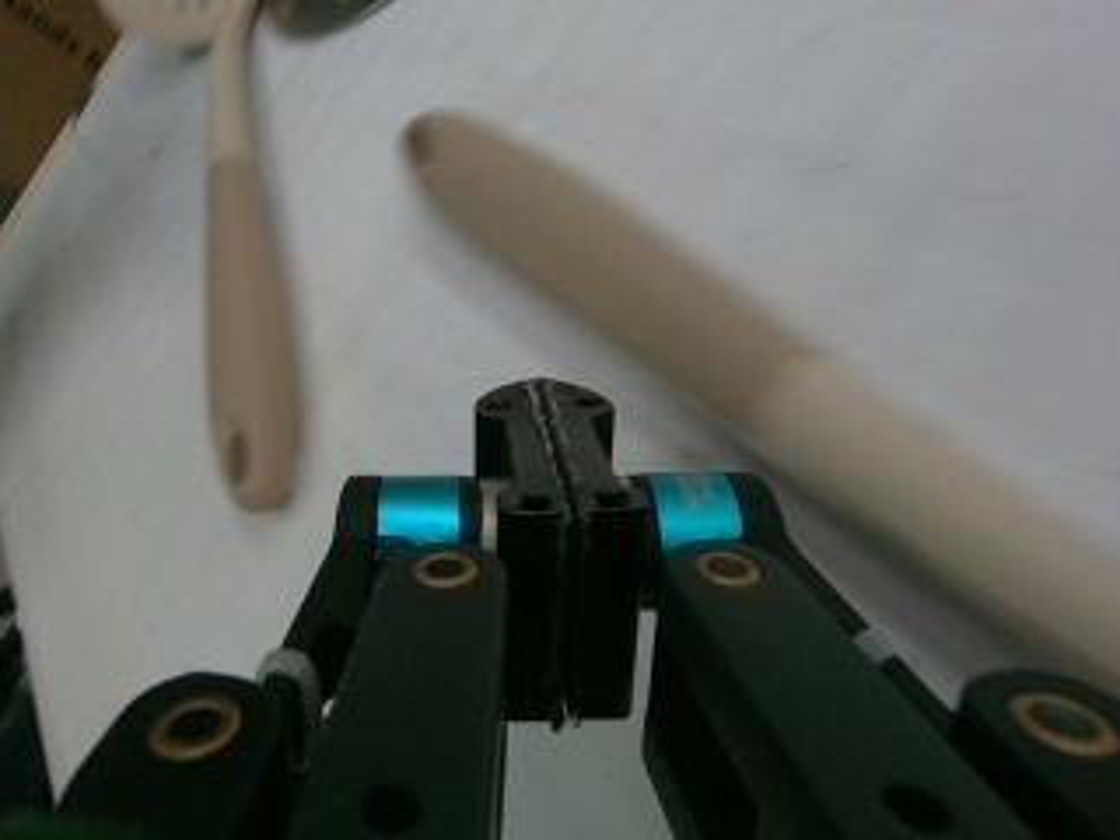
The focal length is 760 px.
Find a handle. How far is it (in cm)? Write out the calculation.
Location: (869, 456)
Opposite edges: (780, 466), (847, 371)
Apparent size = √((847 - 780)² + (466 - 371)²) = 116 px
True size ≈ 1.6 cm
Distance = focal length × true size / apparent size = 760 × 1.6 / 116 = 10.5 cm
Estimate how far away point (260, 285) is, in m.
0.20
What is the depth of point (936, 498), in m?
0.09
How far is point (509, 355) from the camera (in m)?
0.16
